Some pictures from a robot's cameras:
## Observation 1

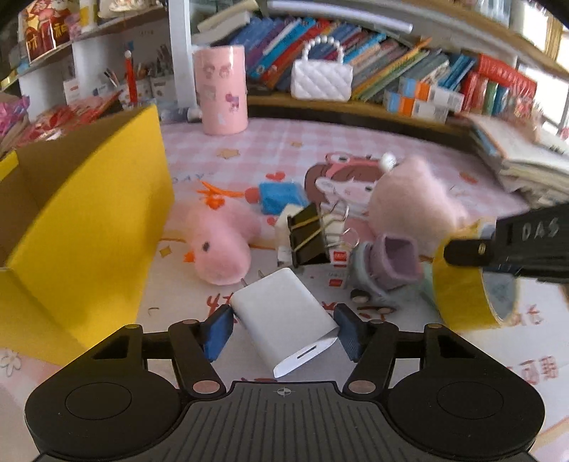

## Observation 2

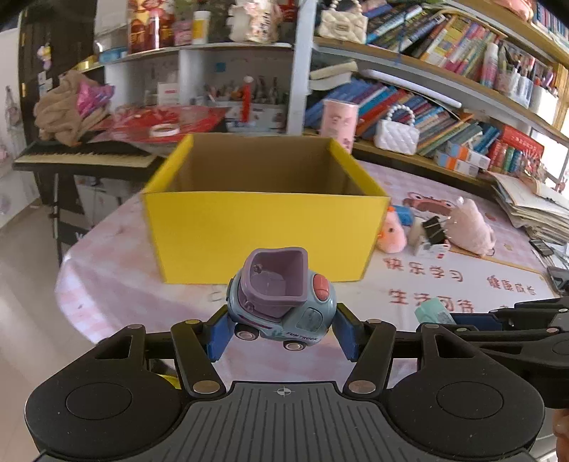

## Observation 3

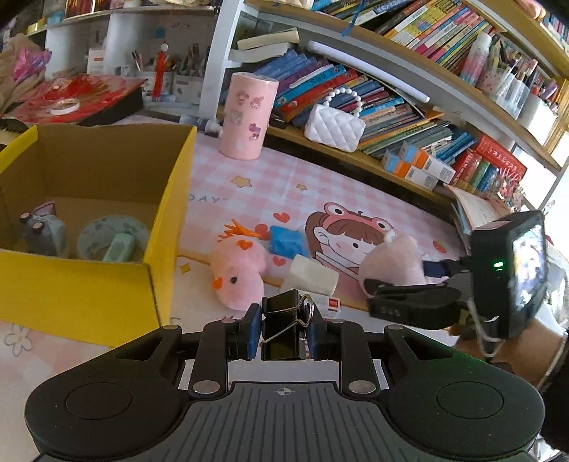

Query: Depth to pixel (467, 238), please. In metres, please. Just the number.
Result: 0.457
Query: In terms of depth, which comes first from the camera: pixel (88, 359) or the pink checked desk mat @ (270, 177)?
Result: pixel (88, 359)
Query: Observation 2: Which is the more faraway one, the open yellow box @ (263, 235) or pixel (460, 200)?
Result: pixel (460, 200)
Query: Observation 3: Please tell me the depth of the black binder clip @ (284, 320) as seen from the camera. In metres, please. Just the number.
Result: 0.119
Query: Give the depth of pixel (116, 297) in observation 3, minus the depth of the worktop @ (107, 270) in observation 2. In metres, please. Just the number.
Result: -0.151
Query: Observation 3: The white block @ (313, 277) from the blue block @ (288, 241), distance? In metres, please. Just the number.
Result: 0.070
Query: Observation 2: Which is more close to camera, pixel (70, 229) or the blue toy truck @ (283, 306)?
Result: blue toy truck @ (283, 306)
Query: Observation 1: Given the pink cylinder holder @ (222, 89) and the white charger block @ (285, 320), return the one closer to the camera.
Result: white charger block
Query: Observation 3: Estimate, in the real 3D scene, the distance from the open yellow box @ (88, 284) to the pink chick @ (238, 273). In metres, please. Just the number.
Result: 0.135
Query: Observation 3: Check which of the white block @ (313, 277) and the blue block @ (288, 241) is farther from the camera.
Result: blue block
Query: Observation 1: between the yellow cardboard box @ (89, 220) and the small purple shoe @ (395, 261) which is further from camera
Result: small purple shoe
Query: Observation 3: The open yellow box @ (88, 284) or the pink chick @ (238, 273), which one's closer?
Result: open yellow box
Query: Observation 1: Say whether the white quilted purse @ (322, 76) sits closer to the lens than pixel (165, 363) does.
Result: no
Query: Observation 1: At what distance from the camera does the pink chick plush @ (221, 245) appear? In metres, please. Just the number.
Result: 0.187
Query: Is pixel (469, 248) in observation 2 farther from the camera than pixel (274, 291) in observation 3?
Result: yes
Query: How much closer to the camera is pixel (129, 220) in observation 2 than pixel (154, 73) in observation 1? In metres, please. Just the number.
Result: 0.226
